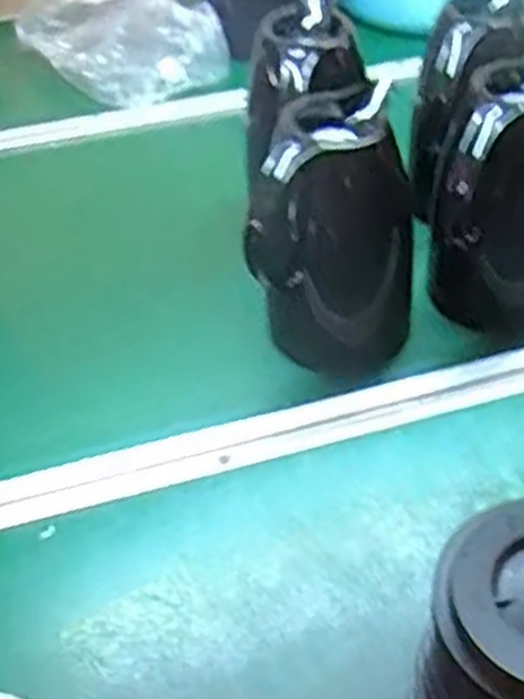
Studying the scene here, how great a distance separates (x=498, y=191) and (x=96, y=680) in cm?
49.1

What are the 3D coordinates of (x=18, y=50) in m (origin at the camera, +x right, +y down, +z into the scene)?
(-0.314, -0.386, 1.211)

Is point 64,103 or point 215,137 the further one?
point 64,103

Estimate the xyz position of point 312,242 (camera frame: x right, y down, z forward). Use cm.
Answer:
(4.3, -8.9, 73.9)

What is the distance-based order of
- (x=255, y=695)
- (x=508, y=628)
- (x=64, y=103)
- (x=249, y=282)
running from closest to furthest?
(x=508, y=628) < (x=255, y=695) < (x=249, y=282) < (x=64, y=103)

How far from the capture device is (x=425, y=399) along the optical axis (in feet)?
2.31

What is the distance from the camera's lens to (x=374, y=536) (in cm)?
61.3

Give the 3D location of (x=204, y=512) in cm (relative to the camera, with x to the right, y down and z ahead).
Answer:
(-4.2, 12.2, 64.4)

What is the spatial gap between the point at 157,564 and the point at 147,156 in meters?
0.56

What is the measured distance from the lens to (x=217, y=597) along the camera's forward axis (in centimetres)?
58.9

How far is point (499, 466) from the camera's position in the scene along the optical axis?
0.64 metres

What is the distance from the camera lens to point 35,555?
628 mm

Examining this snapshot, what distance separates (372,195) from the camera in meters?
0.74

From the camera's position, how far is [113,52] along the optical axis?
1164 millimetres

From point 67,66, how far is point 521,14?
604 millimetres

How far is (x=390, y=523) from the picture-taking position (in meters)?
0.62

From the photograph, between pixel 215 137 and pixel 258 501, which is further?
pixel 215 137

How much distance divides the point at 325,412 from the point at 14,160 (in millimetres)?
519

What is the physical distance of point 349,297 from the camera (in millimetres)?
818

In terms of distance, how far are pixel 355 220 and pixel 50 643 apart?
0.42 m

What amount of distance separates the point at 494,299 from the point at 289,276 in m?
0.19

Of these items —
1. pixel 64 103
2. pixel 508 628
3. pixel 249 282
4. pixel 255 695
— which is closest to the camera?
pixel 508 628

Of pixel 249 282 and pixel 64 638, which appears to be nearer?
pixel 64 638
